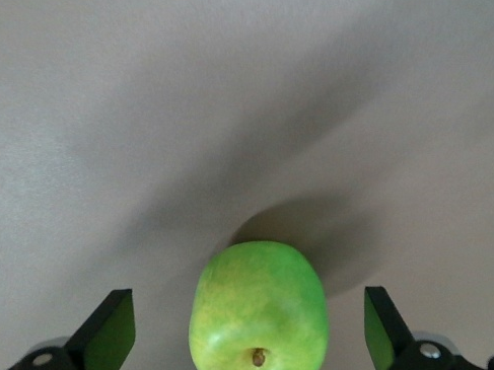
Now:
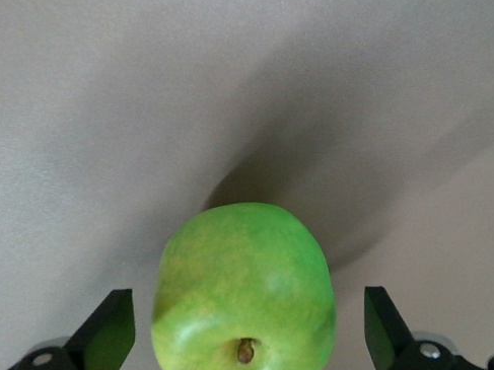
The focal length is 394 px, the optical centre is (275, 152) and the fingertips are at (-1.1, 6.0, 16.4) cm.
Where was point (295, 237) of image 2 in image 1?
[303, 276]
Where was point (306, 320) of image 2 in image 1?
[306, 340]
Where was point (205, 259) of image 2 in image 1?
[237, 287]
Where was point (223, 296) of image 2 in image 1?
[248, 317]
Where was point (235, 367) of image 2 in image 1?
[250, 368]
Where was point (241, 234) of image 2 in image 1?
[264, 271]
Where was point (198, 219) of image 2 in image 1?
[230, 253]
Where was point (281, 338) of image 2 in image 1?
[286, 350]
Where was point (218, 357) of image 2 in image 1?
[239, 360]
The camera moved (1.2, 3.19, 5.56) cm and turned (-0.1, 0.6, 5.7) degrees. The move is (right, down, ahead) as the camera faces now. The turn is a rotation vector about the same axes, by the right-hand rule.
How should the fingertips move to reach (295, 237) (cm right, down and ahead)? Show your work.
In image 1: (303, 276)
Lens distortion: small
Corrected for the turn = (303, 276) rotated by (0.1, -0.6, -5.7) degrees = (311, 272)
Shift in y = 272 − 237 = 35 px
Pixels from centre = 272 − 152 = 120 px
Depth = (focal length × move down − pixels from centre × move ahead) ÷ shift = (394 × 3.19 − 120 × 5.56) ÷ 35 = (1256.86 − 667.2) ÷ 35 = 589.66 ÷ 35 = 16.8 cm
Right of the camera = (x − centre x) × depth ÷ focal length = (295 − 275) × 16.8 ÷ 394 = 0.9 cm
Down from the camera = (y − centre y) × depth ÷ focal length = (237 − 152) × 16.8 ÷ 394 = 3.6 cm
From the fingertips = (right, down, depth) − fingertips = (0.9, 3.6, 16.8) − (-1.1, 6.0, 16.4) = (2.0, -2.4, 0.4) cm
Between the fingers? no
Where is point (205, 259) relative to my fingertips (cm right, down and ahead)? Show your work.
In image 1: (237, 287)
Lens distortion: small
Corrected for the turn = (237, 287) rotated by (0.1, -0.6, -5.7) degrees = (246, 290)
Shift in x = 246 − 205 = 41 px
Pixels from centre = 246 − 275 = -29 px
Depth = (focal length × move right − pixels from centre × move ahead) ÷ shift = (394 × 1.2 − (-29) × 5.56) ÷ 41 = (472.8 − (-161.24)) ÷ 41 = 634.04 ÷ 41 = 15.5 cm
Right of the camera = (x − centre x) × depth ÷ focal length = (205 − 275) × 15.5 ÷ 394 = -2.8 cm
Down from the camera = (y − centre y) × depth ÷ focal length = (259 − 152) × 15.5 ÷ 394 = 4.2 cm
From the fingertips = (right, down, depth) − fingertips = (-2.8, 4.2, 15.5) − (-1.1, 6.0, 16.4) = (-1.7, -1.8, -0.9) cm
Between the fingers? no
